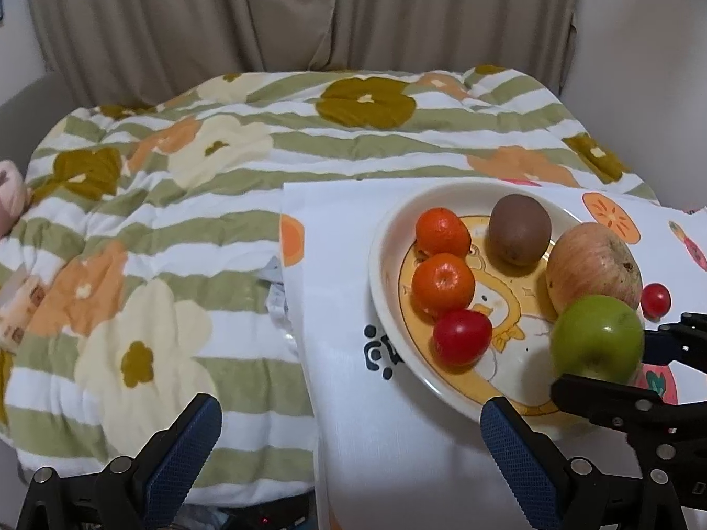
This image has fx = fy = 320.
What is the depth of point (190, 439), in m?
0.084
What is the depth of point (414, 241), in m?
0.220
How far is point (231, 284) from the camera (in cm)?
46.1
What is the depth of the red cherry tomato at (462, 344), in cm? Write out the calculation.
True size ≈ 2.9 cm
Edges: (462, 309), (462, 365)
Size in pixels = 365 − 309 = 56 px
Distance = focal length × true size / size in pixels = 320 × 2.9 / 56 = 16.6 cm
